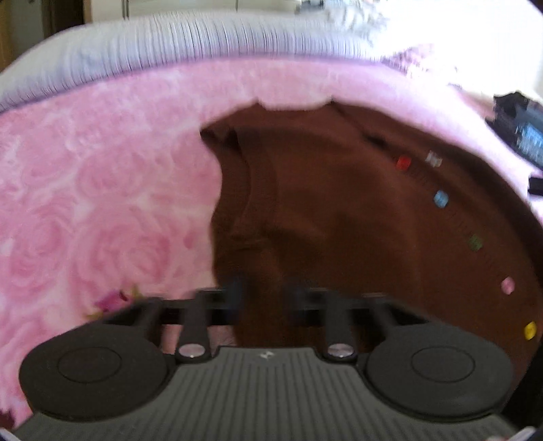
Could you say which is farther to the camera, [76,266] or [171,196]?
[171,196]

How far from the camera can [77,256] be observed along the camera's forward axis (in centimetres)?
15.5

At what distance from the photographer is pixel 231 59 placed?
55.0 cm

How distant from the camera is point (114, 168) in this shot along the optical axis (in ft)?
0.78

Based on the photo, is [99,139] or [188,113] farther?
[188,113]

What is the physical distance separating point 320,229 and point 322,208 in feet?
0.06

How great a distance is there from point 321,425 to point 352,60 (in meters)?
0.91

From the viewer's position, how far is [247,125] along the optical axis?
0.864 feet

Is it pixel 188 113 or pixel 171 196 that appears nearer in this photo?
pixel 171 196

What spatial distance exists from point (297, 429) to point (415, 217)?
20.0 cm

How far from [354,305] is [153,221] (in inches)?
6.57

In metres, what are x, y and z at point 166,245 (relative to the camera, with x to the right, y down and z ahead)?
(-0.075, 0.022, 0.176)

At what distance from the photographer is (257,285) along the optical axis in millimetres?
141

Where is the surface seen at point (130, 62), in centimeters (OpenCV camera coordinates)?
(-32.2, -36.3, 45.0)

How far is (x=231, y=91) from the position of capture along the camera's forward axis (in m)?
0.41

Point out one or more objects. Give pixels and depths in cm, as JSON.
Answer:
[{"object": "brown knit vest", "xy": [340, 217], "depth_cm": 17.4}, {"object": "pink rose bedspread", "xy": [101, 204], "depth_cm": 19.8}]

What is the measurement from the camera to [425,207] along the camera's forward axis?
0.20 metres

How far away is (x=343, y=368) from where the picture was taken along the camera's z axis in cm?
5.1
